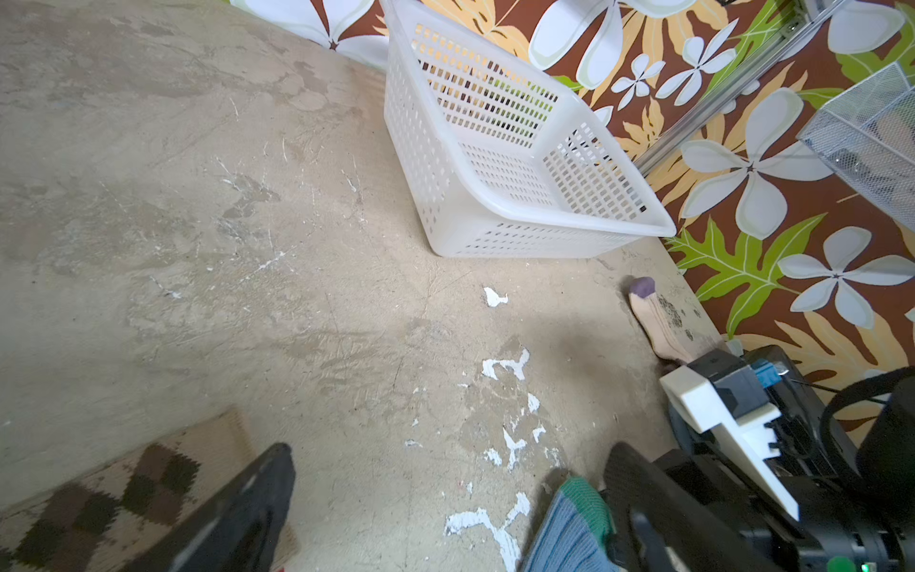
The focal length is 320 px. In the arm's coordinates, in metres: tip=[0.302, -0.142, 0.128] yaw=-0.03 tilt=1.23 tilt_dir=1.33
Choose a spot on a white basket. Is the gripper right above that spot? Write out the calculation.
White basket: pixel (525, 183)
Where the gripper would land: (344, 510)
Offset right in the picture ≈ 0.178 m
Offset up in the picture ≈ 0.387 m
Picture right, in the arm's axes = (cos(yaw), sin(yaw)) = (cos(-0.03), sin(-0.03)) = (1.000, -0.030)
Picture up, in the arm's axes = (-sin(yaw), cos(yaw)) = (0.030, 1.000)
Move = offset right * picture right + offset up * picture up = 0.178 * (1.000, -0.030) + 0.387 * (0.030, 1.000) = (0.190, 0.382) m
New position = tip + move = (0.302, -0.142) + (0.190, 0.382) = (0.492, 0.240) m
Distance to move = sqrt(0.190^2 + 0.382^2) = 0.427 m
Lined up (within 0.02 m)? 0.427 >= 0.02, so no
